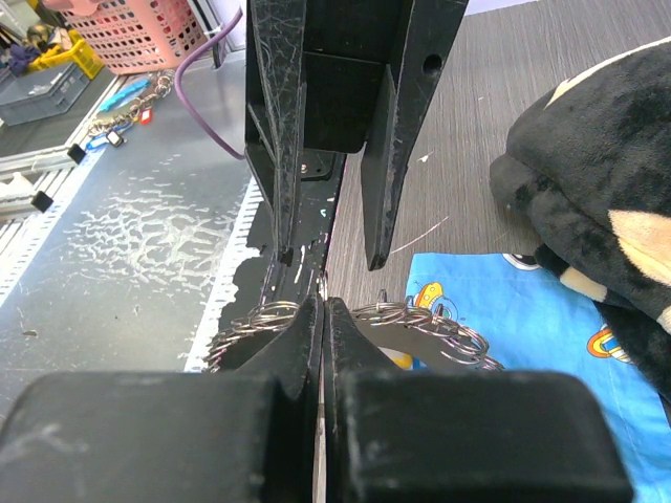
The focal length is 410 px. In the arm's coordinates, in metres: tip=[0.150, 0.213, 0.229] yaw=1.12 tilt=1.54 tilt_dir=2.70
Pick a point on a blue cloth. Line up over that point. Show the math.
Blue cloth: at (539, 325)
Spot straight below the gripper: (397, 448)
Error right in the picture ≈ 0.127 m
Error up in the picture ≈ 0.086 m
Picture right, in the arm's axes = (cos(yaw), sin(yaw)) = (cos(1.12), sin(1.12)) = (0.436, 0.900)
Picture up, in the arm's axes = (-sin(yaw), cos(yaw)) = (-0.900, 0.436)
Move = error right × picture right + error up × picture up = 0.127 × (0.436, 0.900) + 0.086 × (-0.900, 0.436) = (-0.022, 0.152) m
Goal = tip + move = (0.150, 0.213) + (-0.022, 0.152) = (0.128, 0.365) m
Distance to move = √((-0.022)² + 0.152²) = 0.154 m
Already lined up (within 0.02 m)? 0.154 ≥ 0.02, so no
